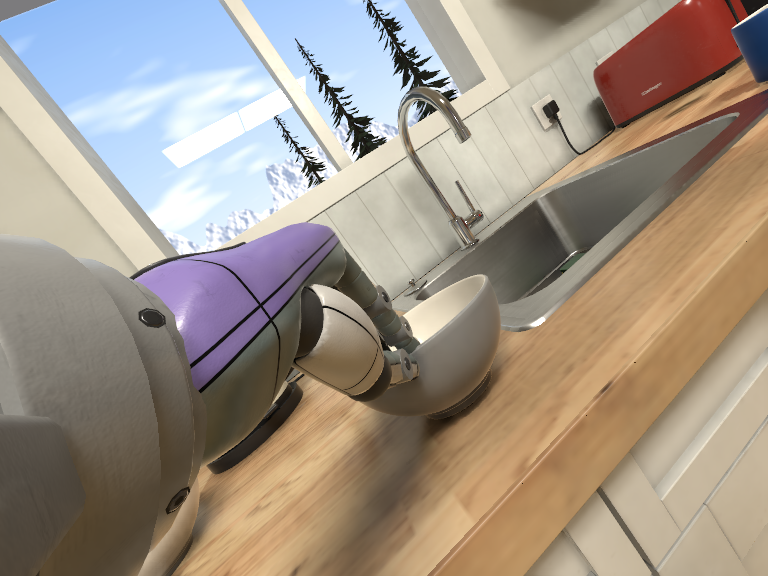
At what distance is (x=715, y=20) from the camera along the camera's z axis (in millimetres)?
643

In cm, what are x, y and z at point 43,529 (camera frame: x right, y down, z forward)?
(-2.3, 1.7, 2.0)

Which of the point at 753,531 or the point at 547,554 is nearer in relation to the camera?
the point at 547,554

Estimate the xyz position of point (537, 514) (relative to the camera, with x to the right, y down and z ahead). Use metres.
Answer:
(0.081, 0.120, 0.157)

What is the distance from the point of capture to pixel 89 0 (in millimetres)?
2020

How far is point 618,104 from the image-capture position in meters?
0.846

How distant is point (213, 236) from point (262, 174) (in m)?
0.596

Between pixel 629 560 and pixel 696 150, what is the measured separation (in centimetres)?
59.6

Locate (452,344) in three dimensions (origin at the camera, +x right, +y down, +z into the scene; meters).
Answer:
(0.042, 0.035, 0.182)

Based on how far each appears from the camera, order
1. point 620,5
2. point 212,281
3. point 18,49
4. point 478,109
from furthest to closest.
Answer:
point 18,49 → point 620,5 → point 478,109 → point 212,281

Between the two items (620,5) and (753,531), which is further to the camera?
(620,5)

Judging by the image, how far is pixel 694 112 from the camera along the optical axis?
1.817 ft

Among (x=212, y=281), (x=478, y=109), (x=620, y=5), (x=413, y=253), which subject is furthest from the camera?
(x=620, y=5)

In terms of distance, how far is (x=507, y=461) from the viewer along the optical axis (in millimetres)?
170

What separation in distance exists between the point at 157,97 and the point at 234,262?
9.543ft

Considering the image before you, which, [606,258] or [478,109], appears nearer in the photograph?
[606,258]

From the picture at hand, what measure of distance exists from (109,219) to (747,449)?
3.348 feet

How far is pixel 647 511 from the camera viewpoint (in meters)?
0.229

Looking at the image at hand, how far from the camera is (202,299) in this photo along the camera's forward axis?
61mm

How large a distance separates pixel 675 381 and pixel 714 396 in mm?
140

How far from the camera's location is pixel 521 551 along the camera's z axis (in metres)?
0.154

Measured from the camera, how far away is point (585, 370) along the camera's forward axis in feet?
0.629

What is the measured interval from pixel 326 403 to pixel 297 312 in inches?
15.35
